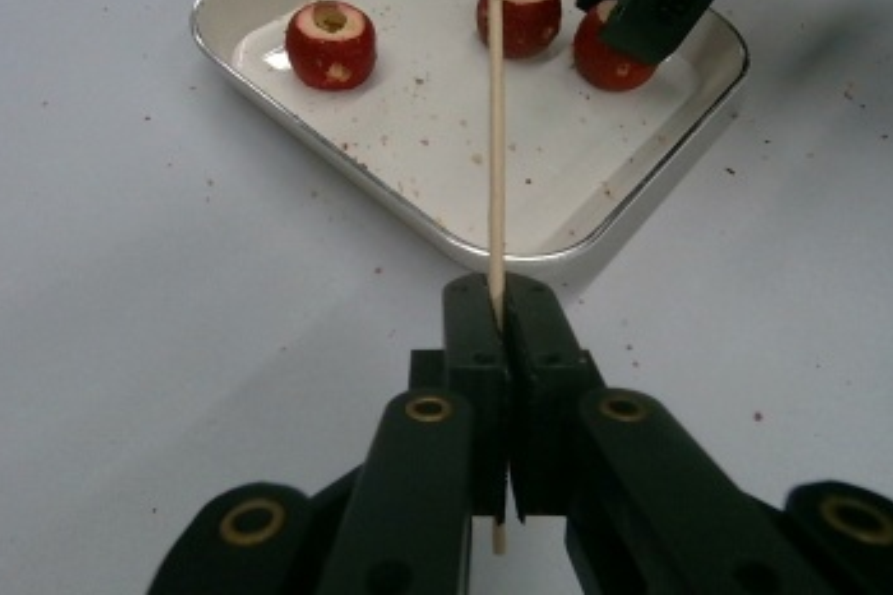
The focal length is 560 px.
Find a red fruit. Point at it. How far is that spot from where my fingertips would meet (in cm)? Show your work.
Where the fingertips would meet: pixel (483, 325), depth ~ 11.4 cm
Red fruit: pixel (330, 29), depth ~ 18.0 cm
Forward = object depth - fingertip depth = 18.0 - 11.4 = 6.6 cm
Right of the fingertips ~ -4.4 cm
Down from the fingertips ~ -9.2 cm
Distance = sqrt(forward**2 + right**2 + down**2) = sqrt(6.6**2 + (-4.4)**2 + (-9.2)**2) = 12.1 cm
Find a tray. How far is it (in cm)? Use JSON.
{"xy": [603, 146], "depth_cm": 18.4}
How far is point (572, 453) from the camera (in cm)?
7.1
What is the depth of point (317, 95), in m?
0.183
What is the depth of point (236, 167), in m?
0.168
